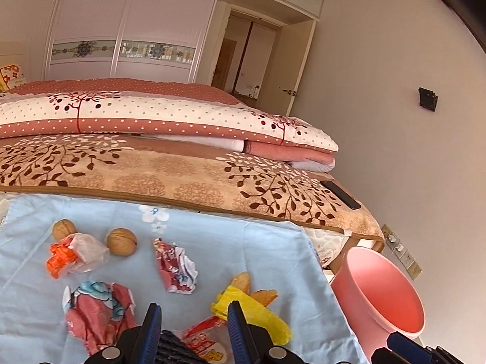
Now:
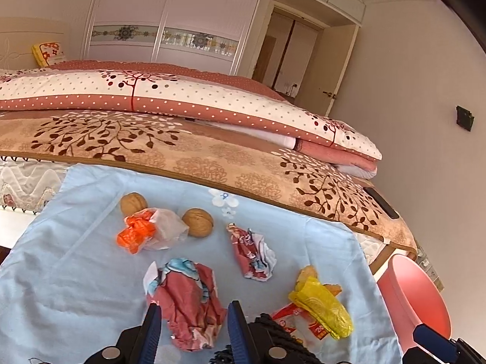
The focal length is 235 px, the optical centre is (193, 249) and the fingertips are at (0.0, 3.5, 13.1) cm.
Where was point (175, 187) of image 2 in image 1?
[107, 208]
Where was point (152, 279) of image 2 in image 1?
[66, 302]
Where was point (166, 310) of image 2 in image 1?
[79, 329]
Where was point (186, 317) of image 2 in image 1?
[95, 335]
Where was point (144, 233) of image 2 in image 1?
[65, 259]
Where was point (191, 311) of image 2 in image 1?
[99, 330]
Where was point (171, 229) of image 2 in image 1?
[90, 253]
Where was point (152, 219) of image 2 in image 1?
[71, 245]
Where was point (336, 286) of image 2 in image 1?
[272, 291]
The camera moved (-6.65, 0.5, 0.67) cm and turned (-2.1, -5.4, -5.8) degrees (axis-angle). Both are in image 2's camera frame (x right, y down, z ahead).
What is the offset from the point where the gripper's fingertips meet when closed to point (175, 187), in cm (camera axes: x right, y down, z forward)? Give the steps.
Match in image 1: (107, 208)
Lens distortion: too large to triangulate
Depth ≈ 34.0 cm
Right of the camera ≈ -2.8 cm
Down from the camera ≈ -9.2 cm
Offset = (right, down, depth) − fingertips = (-2.8, -9.2, 34.0) − (0.0, 3.5, 13.1) = (-2.8, -12.7, 20.9) cm
Between the fingers? no
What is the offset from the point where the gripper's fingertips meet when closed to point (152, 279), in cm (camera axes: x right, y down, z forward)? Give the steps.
Match in image 1: (66, 302)
Lens distortion: too large to triangulate
Depth ≈ 19.1 cm
Right of the camera = (x − centre x) × depth / focal length = (152 − 193) × 19.1 / 235 = -3.3 cm
Down from the camera = (y − centre y) × depth / focal length = (279 − 249) × 19.1 / 235 = 2.4 cm
Offset = (right, down, depth) − fingertips = (-3.3, 2.4, 19.1) − (0.0, 3.5, 13.1) = (-3.3, -1.1, 6.0) cm
Between the fingers? no
